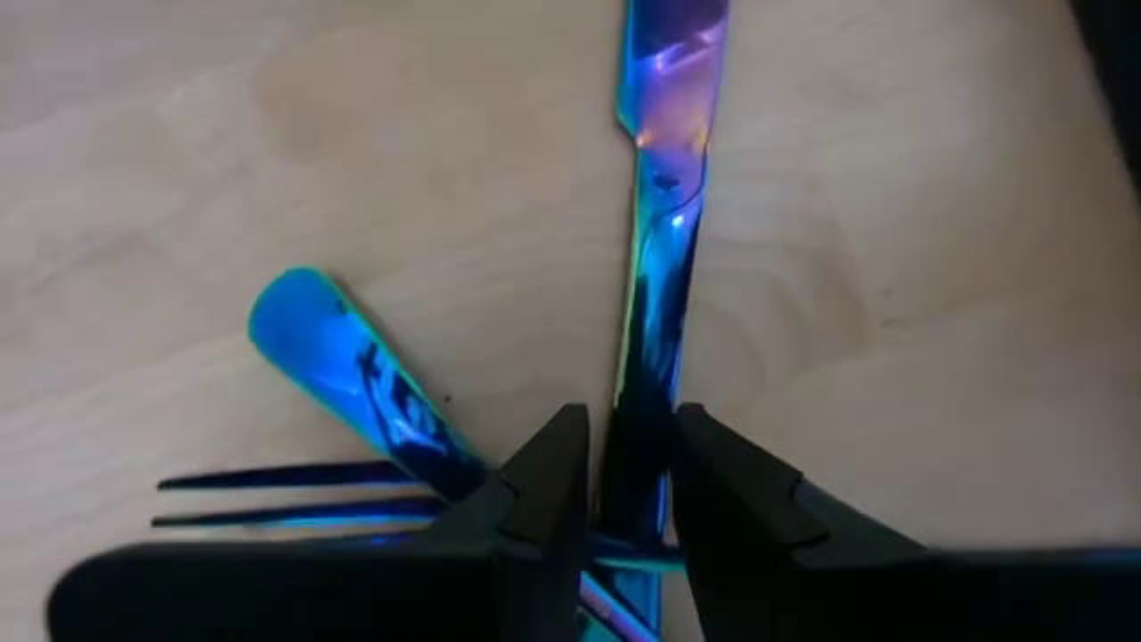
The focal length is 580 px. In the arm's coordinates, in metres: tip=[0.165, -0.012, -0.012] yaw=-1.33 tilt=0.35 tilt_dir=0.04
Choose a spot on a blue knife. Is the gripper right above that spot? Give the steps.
Blue knife: pixel (658, 268)
Going straight down, the gripper lands at: (627, 421)
Offset right in the image ≈ 0.005 m
Offset up in the image ≈ 0.029 m
Image right, in the arm's axes = (cos(yaw), sin(yaw)) = (cos(-1.33), sin(-1.33)) = (0.238, -0.971)
Image up, in the arm's axes = (-sin(yaw), cos(yaw)) = (0.971, 0.238)
Move = offset right × image right + offset up × image up = 0.005 × (0.238, -0.971) + 0.029 × (0.971, 0.238) = (0.029, 0.002) m
Goal = tip + move = (0.165, -0.012) + (0.029, 0.002) = (0.194, -0.010) m
Length of the move = √(0.029² + 0.002²) = 0.029 m
Lined up (within 0.02 m)? 0.029 ≥ 0.02, so no
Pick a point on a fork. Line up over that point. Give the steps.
Fork: pixel (359, 382)
Going straight down, the gripper lands at: (627, 421)
Offset right in the image ≈ -0.047 m
Offset up in the image ≈ 0.009 m
Image right, in the arm's axes = (cos(yaw), sin(yaw)) = (cos(-1.33), sin(-1.33)) = (0.238, -0.971)
Image up, in the arm's axes = (-sin(yaw), cos(yaw)) = (0.971, 0.238)
Move = offset right × image right + offset up × image up = -0.047 × (0.238, -0.971) + 0.009 × (0.971, 0.238) = (-0.002, 0.048) m
Goal = tip + move = (0.165, -0.012) + (-0.002, 0.048) = (0.163, 0.036) m
Length of the move = √((-0.002)² + 0.048²) = 0.048 m
Lined up already (within 0.02 m)? 0.048 ≥ 0.02, so no
